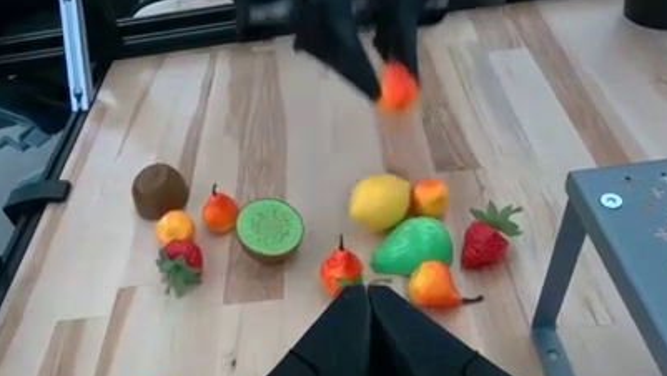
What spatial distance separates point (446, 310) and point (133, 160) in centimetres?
34.3

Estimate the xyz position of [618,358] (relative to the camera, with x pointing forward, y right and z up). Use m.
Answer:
(0.332, 0.176, -0.106)

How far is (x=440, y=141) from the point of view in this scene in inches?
19.93

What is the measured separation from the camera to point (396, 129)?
527 mm

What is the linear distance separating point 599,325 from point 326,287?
0.181 meters

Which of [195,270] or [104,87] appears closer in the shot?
[195,270]

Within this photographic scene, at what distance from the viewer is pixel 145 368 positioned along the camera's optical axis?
1.189 ft

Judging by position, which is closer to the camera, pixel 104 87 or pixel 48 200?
pixel 48 200

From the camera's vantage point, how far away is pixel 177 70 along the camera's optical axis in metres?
0.662

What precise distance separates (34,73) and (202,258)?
0.463 metres

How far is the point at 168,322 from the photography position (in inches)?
15.30

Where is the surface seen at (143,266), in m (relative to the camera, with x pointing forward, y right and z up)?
(0.431, -0.154, -0.065)

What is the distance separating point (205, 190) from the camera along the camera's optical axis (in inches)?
19.41

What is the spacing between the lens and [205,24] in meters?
0.711

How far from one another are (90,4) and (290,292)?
473mm

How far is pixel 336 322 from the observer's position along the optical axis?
0.275 ft

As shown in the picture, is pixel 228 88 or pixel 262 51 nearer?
pixel 228 88
